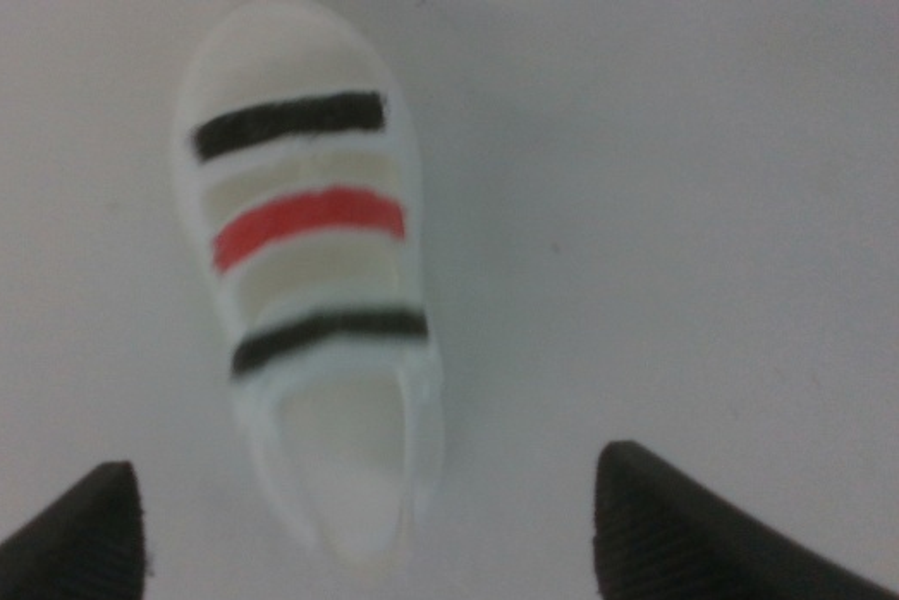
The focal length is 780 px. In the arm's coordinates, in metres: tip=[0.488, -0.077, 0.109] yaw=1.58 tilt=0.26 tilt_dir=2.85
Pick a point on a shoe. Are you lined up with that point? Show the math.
Shoe: pixel (311, 293)
Where the gripper would land: (354, 406)
Gap right in the picture ≈ -0.009 m
Gap up in the picture ≈ 0.028 m
Picture right, in the arm's axes = (cos(yaw), sin(yaw)) = (cos(1.58), sin(1.58)) = (-0.009, 1.000)
Picture up, in the arm's axes = (-sin(yaw), cos(yaw)) = (-1.000, -0.009)
Move = gap right * picture right + gap up * picture up = -0.009 * (-0.009, 1.000) + 0.028 * (-1.000, -0.009) = (-0.028, -0.009) m
New position = tip + move = (0.488, -0.077) + (-0.028, -0.009) = (0.460, -0.086) m
Distance to move = sqrt((-0.028)^2 + (-0.009)^2) = 0.029 m
Lined up (within 0.02 m)? 0.029 >= 0.02, so no
